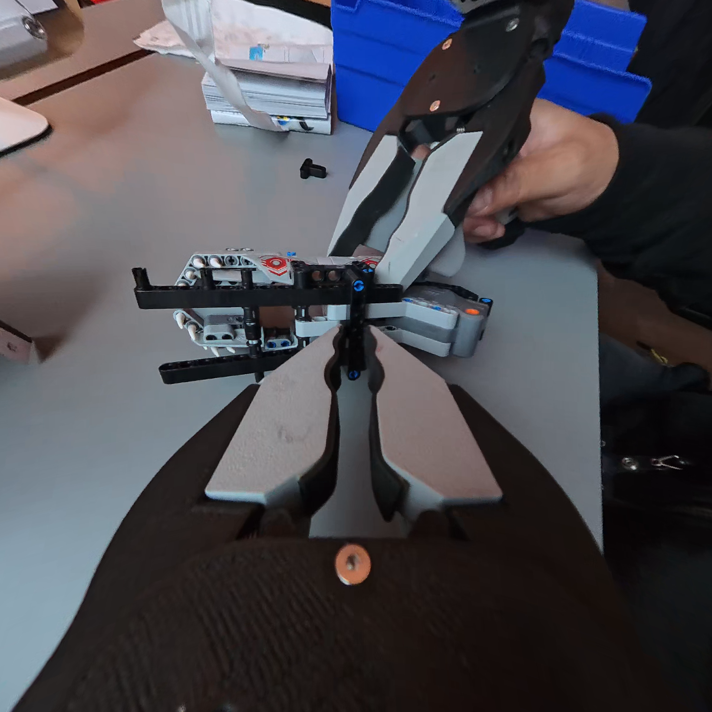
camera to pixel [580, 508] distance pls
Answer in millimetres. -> 167 millimetres.
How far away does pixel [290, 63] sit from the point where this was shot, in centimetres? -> 33.0 centimetres.
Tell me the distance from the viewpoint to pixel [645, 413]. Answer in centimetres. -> 25.2 centimetres.
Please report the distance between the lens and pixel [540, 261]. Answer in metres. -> 0.267 metres.
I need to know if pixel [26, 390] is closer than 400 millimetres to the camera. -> Yes.
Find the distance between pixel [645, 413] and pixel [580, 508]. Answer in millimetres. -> 151 millimetres.
